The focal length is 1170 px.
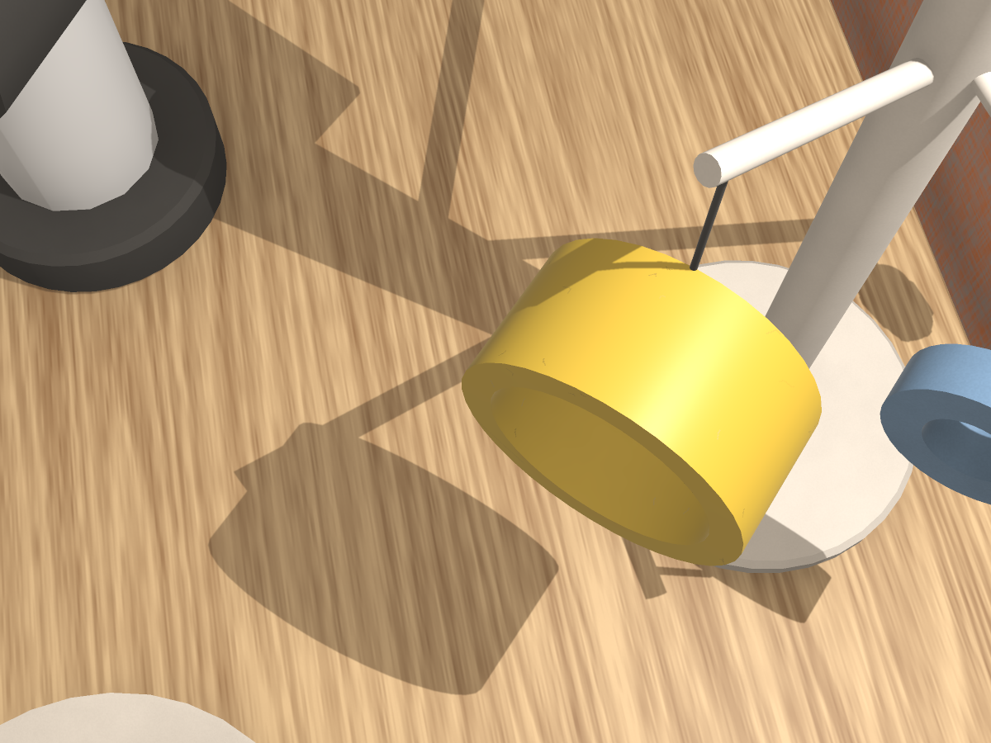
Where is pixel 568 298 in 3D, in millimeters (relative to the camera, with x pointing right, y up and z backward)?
(20, 20, -327)

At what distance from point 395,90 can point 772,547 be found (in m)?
0.318

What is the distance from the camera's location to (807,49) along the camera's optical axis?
65.8 cm

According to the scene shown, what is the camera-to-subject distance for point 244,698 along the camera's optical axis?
51.3cm

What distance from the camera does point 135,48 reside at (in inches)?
24.02

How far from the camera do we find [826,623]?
20.81 inches

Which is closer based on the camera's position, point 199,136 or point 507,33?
point 199,136

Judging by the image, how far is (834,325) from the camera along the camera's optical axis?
453 mm

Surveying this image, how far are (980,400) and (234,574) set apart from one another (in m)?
0.334

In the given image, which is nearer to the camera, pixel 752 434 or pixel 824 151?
pixel 752 434

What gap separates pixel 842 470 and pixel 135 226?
357 millimetres

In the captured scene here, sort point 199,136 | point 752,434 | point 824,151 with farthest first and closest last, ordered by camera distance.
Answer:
point 824,151 > point 199,136 > point 752,434

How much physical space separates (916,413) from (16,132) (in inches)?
15.32

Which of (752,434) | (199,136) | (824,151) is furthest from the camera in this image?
(824,151)

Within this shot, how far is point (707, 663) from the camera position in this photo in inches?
20.51

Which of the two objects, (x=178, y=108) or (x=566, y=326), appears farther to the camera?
(x=178, y=108)

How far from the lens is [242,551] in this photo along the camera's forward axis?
53.9 cm

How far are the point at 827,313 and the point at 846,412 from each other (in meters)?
0.131

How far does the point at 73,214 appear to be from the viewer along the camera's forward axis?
0.570 m

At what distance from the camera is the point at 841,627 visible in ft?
1.732

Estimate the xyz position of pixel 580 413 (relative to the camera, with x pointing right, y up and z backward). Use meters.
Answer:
(0.029, -0.014, -0.391)

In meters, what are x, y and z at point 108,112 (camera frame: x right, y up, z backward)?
(-0.176, 0.117, -0.529)

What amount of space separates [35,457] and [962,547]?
17.27 inches
